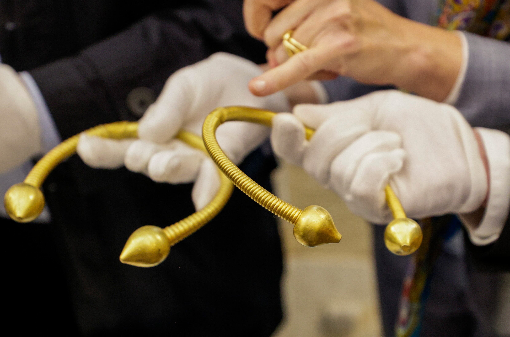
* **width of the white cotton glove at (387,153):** 3.7 inches
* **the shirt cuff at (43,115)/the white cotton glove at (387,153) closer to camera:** the white cotton glove
